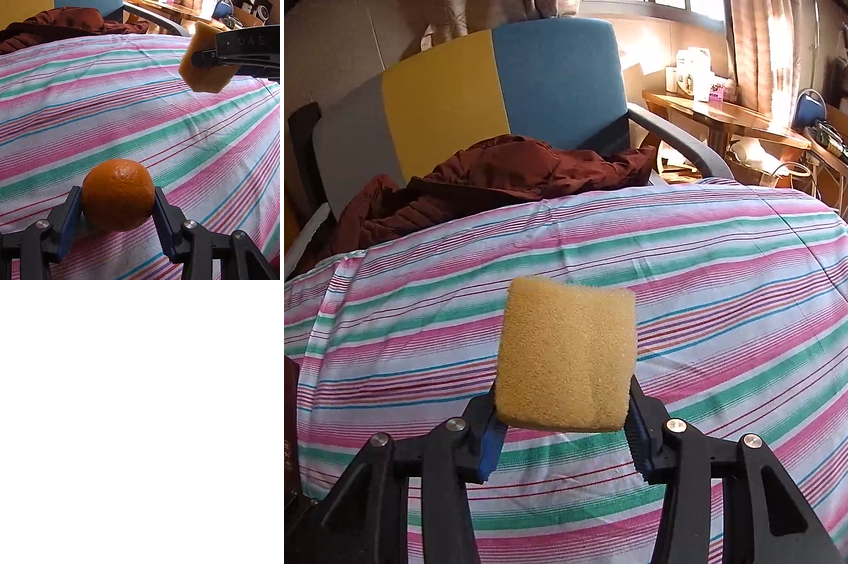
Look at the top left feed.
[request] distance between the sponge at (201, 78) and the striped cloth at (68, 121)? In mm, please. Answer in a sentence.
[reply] I'd say 150 mm.
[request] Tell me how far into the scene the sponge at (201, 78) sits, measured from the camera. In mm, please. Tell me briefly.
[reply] Maybe 178 mm.
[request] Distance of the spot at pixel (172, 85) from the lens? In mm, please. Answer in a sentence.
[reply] The camera is 258 mm from the spot at pixel (172, 85).
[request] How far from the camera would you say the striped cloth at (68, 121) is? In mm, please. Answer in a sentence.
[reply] That's 168 mm.
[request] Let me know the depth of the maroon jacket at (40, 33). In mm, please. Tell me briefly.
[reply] 325 mm from the camera.
